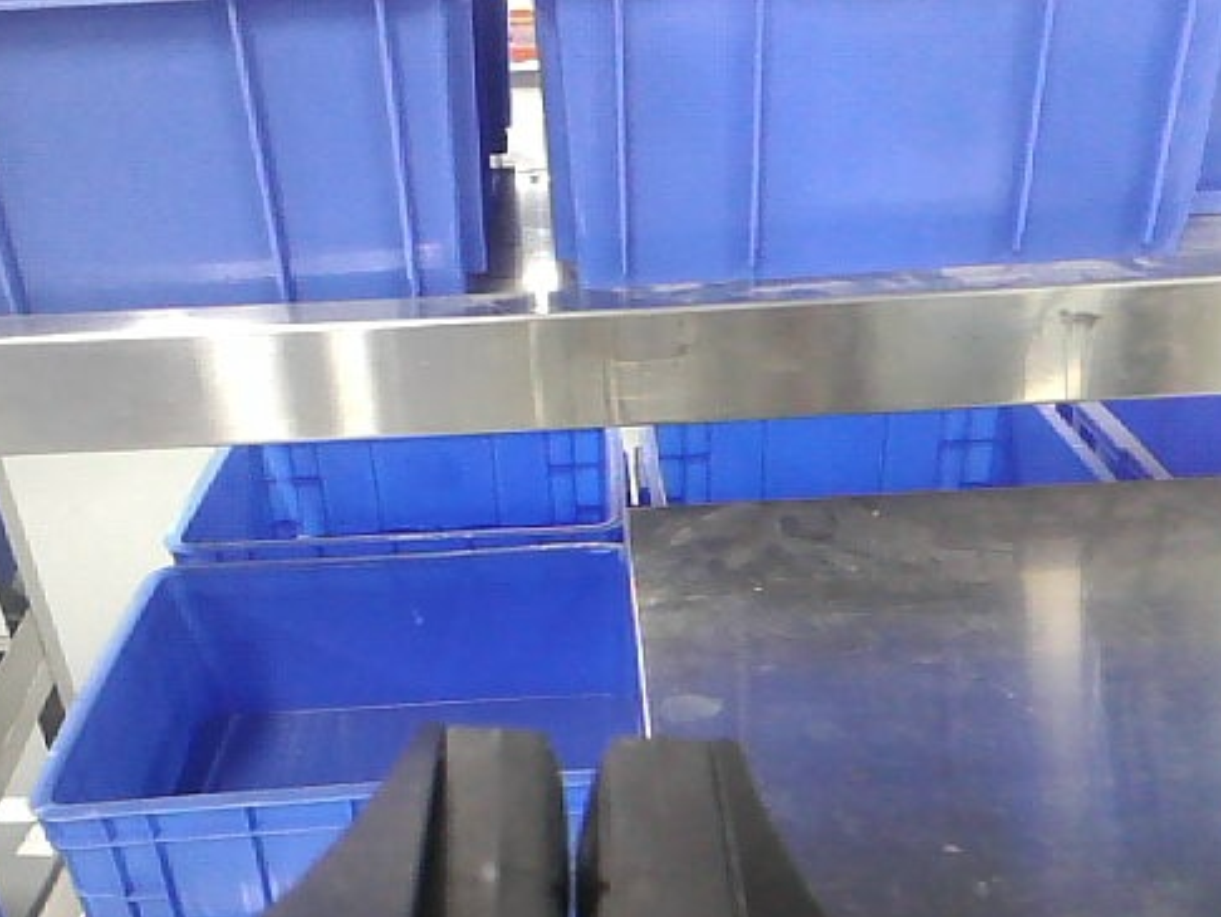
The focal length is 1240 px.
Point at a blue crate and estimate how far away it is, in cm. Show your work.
Position in the image: (780, 136)
Opposite edges: (548, 141), (1202, 141)
Span in the image = 1202 - 548 = 654 px
True span ~ 32.0 cm
Distance from the camera = focal length * true span / span in the image = 1240 * 32.0 / 654 = 60.7 cm
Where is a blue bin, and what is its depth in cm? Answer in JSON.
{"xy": [511, 488], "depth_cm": 146.2}
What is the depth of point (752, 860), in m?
0.10
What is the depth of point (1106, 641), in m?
0.50
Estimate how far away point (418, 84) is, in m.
0.58
